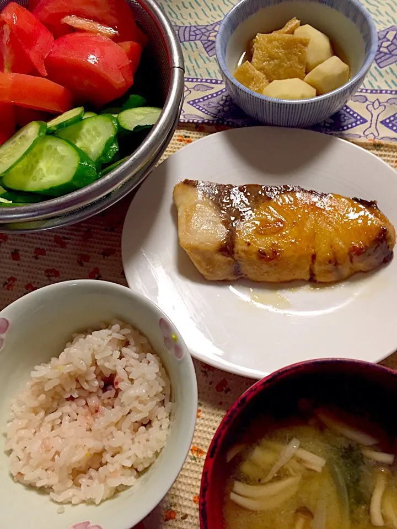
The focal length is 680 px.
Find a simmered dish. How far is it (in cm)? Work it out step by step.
Location: (291, 64)
Edges: (237, 66), (345, 64)
Apparent span = sqrt((345 - 237)^2 + (66 - 64)^2) = 108 px
Actual span: about 7.9 cm
Depth = focal length * actual span / apparent span = 680 * 7.9 / 108 = 49.7 cm
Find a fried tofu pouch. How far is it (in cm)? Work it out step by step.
Location: (280, 55)
Edges: (252, 50), (305, 60)
Apparent span = sqrt((305 - 252)^2 + (60 - 50)^2) = 54 px
Actual span: about 3.9 cm
Depth = focal length * actual span / apparent span = 680 * 3.9 / 54 = 49.1 cm
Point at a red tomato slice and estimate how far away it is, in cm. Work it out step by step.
Location: (90, 67)
Edges: (50, 52), (130, 85)
Apparent span = sqrt((130 - 50)^2 + (85 - 52)^2) = 87 px
Actual span: about 5.9 cm
Depth = focal length * actual span / apparent span = 680 * 5.9 / 87 = 46.1 cm
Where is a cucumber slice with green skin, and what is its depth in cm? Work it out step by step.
Location: (94, 136)
Edges: (57, 132), (116, 140)
Apparent span = sqrt((116 - 57)^2 + (140 - 132)^2) = 60 px
Actual span: about 3.9 cm
Depth = focal length * actual span / apparent span = 680 * 3.9 / 60 = 44.2 cm
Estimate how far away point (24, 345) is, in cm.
39.2
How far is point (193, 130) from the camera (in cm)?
51.9
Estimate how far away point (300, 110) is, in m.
0.470
